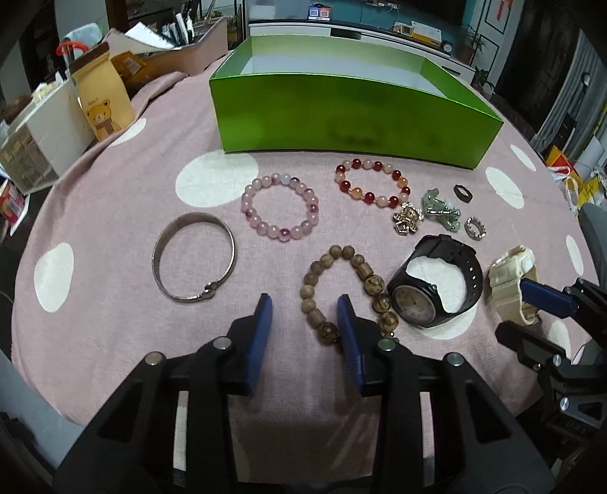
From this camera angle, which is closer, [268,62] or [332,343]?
[332,343]

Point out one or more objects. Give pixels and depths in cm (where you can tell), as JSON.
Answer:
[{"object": "silver bangle", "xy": [194, 262]}, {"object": "pink bead bracelet", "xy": [281, 207]}, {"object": "black watch", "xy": [436, 293], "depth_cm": 10.3}, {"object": "open green box", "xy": [342, 114], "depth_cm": 16.4}, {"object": "bear-print bag", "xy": [101, 108]}, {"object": "wooden bead bracelet", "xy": [342, 289]}]

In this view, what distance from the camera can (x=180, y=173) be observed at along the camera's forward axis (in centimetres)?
17.9

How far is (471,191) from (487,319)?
0.13 meters

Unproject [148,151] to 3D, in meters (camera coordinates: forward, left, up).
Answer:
(0.196, 0.166, 0.095)

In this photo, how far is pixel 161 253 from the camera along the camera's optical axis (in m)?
0.14

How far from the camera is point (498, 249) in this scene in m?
0.16

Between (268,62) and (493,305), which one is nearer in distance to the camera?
(493,305)

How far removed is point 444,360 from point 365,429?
68 mm

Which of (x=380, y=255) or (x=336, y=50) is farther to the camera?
(x=336, y=50)

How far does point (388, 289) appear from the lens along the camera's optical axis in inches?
5.12

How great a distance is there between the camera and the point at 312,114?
163 millimetres

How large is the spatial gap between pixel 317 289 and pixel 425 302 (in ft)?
0.20

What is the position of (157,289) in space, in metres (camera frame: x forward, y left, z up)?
(0.127, 0.094, -0.031)

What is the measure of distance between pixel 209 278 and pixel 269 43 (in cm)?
32.5

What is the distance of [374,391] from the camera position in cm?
6.4

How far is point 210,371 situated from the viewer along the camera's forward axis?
0.207 ft

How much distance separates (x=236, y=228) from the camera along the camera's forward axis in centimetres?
15.3
